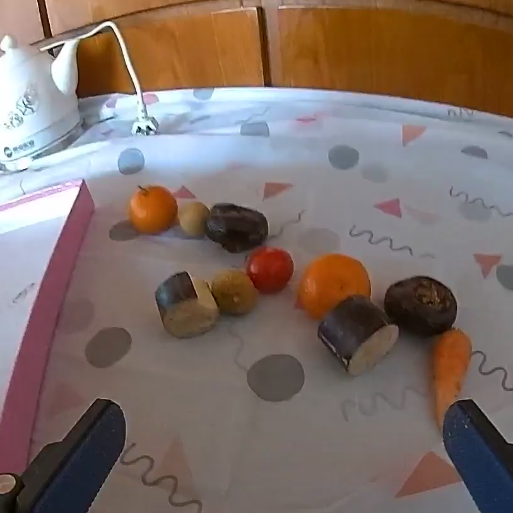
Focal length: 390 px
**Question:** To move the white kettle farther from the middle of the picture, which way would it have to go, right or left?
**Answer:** left

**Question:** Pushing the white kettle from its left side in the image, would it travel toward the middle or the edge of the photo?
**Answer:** the middle

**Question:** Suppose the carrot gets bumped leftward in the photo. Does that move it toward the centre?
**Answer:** yes

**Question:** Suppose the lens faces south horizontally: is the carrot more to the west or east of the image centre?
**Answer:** west

